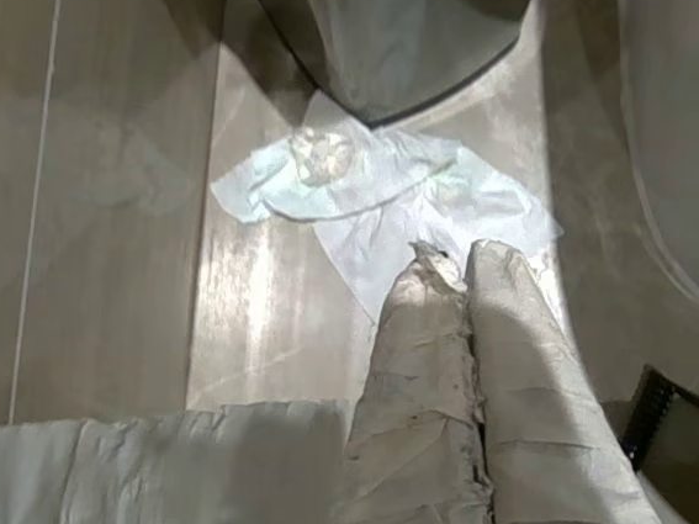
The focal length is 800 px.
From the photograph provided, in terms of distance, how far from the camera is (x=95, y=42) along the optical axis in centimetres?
43.8

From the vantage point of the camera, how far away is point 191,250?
2.089 ft

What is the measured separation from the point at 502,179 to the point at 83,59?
345mm

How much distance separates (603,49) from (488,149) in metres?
0.14

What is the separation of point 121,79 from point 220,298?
22.2cm

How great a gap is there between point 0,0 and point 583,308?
46.3 cm

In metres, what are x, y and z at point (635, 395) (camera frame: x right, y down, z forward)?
(0.224, 0.104, 0.606)

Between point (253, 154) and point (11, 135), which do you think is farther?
point (253, 154)

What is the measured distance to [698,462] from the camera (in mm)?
590

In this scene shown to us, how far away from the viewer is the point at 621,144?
659 millimetres

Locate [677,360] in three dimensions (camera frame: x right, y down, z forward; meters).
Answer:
(0.259, 0.078, 0.610)

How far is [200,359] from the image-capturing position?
647mm

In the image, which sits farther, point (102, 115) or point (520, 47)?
point (520, 47)

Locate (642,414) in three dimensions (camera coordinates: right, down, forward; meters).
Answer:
(0.228, 0.118, 0.599)

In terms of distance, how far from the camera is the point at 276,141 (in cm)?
65.6

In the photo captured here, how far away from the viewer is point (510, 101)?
0.67m

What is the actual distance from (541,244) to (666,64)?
0.534 ft

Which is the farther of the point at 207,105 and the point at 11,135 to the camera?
the point at 207,105

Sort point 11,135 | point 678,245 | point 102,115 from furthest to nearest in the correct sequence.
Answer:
point 678,245, point 102,115, point 11,135

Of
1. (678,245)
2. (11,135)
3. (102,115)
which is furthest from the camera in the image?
(678,245)

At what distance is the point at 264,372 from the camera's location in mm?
639

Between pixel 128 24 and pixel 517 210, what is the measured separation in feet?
1.06

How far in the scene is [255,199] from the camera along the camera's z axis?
0.65 meters
